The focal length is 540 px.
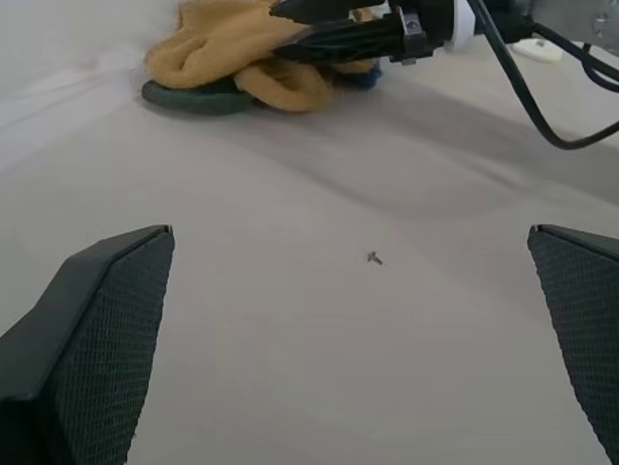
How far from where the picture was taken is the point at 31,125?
284 mm

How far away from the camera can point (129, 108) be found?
30.8 cm

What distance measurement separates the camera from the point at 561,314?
9.4cm

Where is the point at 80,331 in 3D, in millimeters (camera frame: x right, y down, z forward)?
(-28, 12, 65)

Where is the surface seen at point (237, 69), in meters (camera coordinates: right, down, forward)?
(-0.044, -0.099, 0.318)

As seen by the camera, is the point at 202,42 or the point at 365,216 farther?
the point at 202,42

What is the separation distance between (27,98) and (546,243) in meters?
0.303

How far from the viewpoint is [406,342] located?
0.207 m

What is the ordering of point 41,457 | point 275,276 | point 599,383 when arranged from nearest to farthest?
point 41,457 → point 599,383 → point 275,276

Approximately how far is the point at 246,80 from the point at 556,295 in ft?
0.851

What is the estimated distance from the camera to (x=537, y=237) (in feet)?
0.325

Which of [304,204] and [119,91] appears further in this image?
[119,91]

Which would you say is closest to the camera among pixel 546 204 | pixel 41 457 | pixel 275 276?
pixel 41 457

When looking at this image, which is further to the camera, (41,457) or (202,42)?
(202,42)

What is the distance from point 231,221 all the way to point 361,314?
0.075 m

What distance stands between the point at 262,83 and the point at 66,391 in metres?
0.278

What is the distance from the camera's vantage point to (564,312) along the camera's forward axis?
0.092 m

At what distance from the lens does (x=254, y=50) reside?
1.033ft

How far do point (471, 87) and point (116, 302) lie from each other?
366mm

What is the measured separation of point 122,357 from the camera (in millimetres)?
77

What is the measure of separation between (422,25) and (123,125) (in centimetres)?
18.0

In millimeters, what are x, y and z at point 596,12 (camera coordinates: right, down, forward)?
(156, -119, 282)

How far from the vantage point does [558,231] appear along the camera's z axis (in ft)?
0.306
